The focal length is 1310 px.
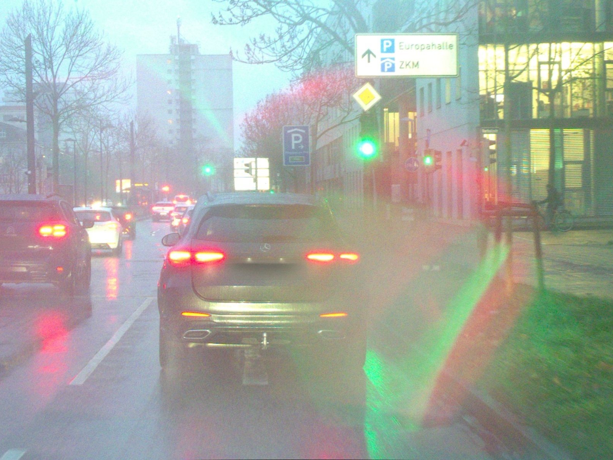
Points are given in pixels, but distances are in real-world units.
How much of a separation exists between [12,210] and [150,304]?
989cm

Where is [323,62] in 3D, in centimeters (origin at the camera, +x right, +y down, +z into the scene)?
(31, -317, 2495)

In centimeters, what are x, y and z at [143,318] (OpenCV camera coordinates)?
(-133, 72, 1072)

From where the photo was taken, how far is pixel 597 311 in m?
14.0

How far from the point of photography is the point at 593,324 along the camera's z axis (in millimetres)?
12668

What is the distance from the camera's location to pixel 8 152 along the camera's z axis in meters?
19.9

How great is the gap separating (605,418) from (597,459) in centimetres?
95

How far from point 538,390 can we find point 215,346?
2778mm

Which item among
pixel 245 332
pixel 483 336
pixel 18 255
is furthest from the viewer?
pixel 18 255

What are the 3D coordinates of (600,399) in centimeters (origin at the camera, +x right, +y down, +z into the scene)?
(191, 109, 856)

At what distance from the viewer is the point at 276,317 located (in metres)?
10.7

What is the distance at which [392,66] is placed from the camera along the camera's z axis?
24.9 m

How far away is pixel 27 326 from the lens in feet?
65.4

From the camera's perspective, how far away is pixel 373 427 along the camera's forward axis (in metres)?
10.7

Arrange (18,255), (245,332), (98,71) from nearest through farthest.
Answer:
1. (245,332)
2. (18,255)
3. (98,71)

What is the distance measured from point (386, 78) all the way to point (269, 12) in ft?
15.8

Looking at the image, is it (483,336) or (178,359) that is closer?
(178,359)

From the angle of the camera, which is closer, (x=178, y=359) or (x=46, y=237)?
(x=178, y=359)

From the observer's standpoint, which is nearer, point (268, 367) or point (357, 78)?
point (268, 367)

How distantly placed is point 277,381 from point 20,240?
33.3 ft

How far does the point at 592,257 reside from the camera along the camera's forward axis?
2489 centimetres

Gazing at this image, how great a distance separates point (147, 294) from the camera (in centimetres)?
1064

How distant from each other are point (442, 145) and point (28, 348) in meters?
30.9
